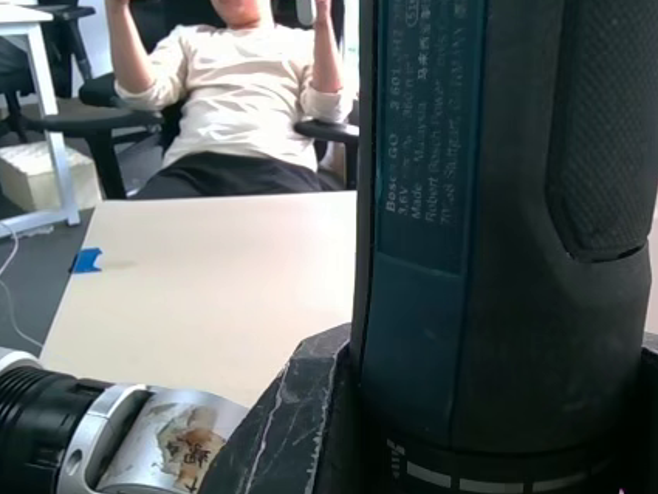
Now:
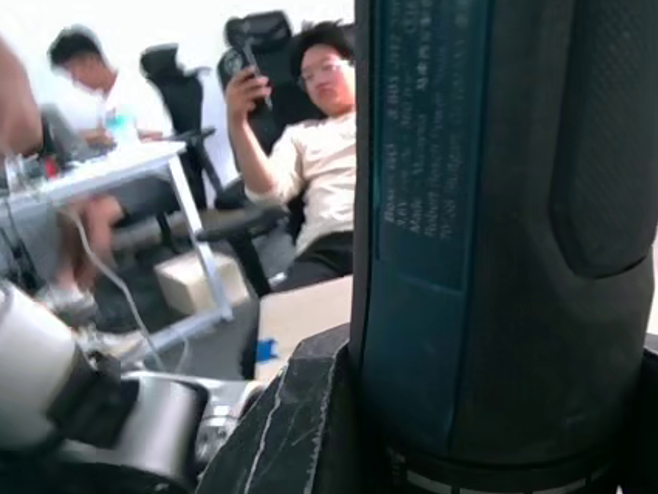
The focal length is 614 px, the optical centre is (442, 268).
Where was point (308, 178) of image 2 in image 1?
[191, 88]
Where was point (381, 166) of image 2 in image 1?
on the gripper
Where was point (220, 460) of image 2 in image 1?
on the gripper
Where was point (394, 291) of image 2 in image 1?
on the gripper
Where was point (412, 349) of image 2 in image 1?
on the gripper
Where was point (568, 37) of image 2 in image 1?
on the gripper
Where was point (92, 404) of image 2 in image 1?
out of view
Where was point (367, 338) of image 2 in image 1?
on the gripper
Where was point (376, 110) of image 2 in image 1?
on the gripper
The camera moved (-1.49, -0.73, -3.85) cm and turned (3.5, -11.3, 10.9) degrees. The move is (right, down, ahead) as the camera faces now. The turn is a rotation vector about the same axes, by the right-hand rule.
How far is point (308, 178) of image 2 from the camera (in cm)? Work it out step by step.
Same point in image 1: (191, 88)
Lens distortion: small
With the camera's turn undone = (191, 88) rotated by (-3.5, 11.3, -10.9) degrees = (302, 173)
Shift in x = 302 − 308 = -6 px, too small to triangulate
Estimated depth ≈ 165.8 cm
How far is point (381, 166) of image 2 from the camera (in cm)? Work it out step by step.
Same point in image 1: it moves with the camera, so can't triangulate
Estimated depth ≈ 6.4 cm
